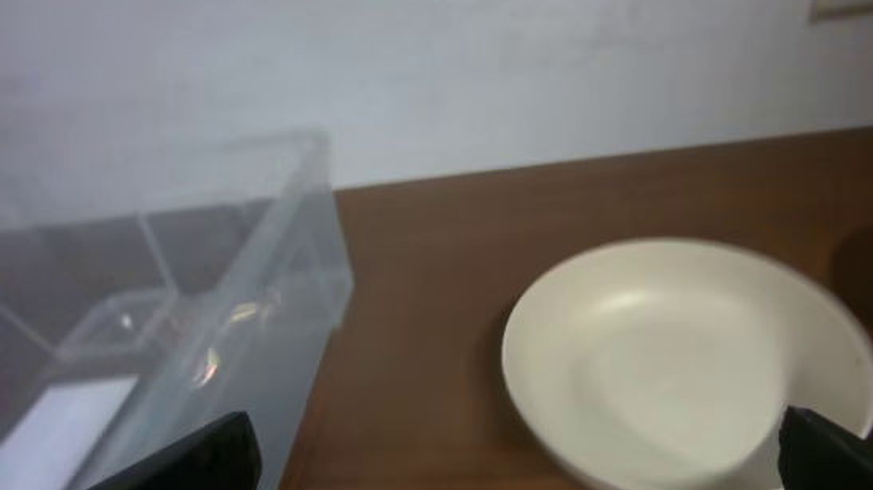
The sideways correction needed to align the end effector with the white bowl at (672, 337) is 11.7 cm right.
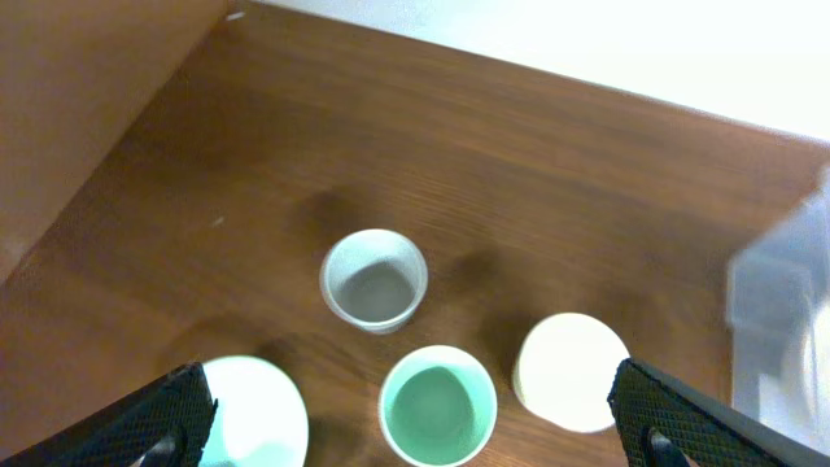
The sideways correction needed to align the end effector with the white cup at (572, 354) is 11.0 cm right.
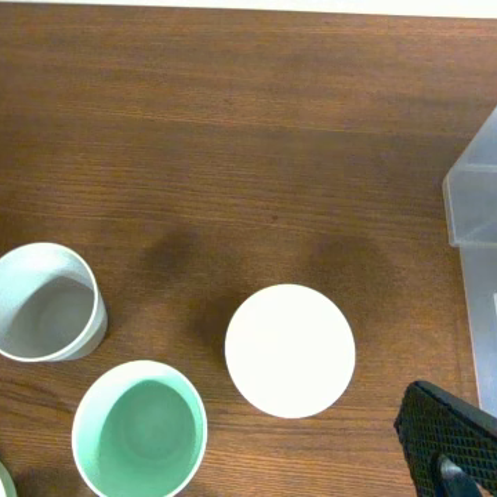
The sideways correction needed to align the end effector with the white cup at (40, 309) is 12.0 cm left.
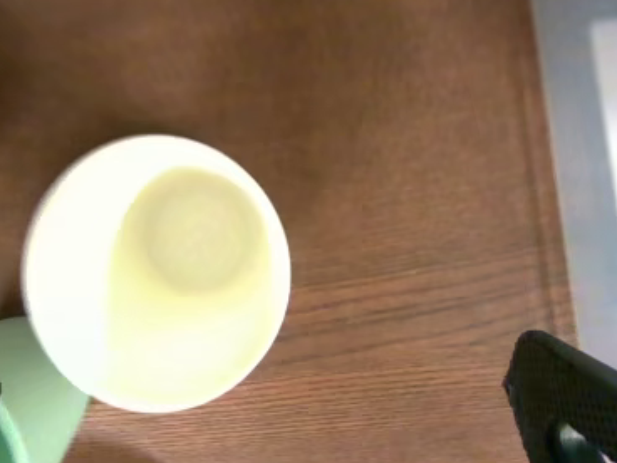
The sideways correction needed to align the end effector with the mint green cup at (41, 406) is 7.1 cm left.
